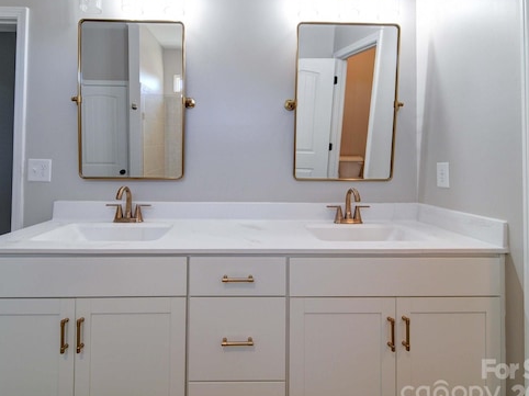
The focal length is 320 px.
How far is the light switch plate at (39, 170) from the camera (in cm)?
163.2
